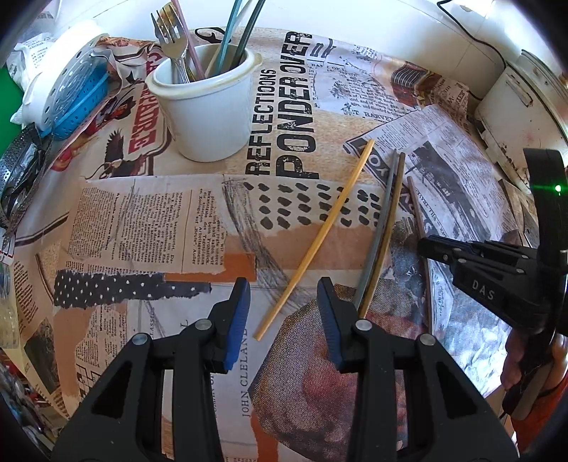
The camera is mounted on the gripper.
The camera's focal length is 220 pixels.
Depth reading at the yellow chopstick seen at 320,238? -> 18.0 cm
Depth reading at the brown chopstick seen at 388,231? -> 18.8 cm
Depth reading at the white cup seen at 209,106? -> 13.7 cm
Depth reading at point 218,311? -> 8.7 cm
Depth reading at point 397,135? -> 24.8 cm
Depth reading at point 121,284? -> 15.0 cm
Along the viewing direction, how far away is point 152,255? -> 16.3 cm
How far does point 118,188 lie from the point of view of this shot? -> 18.2 cm
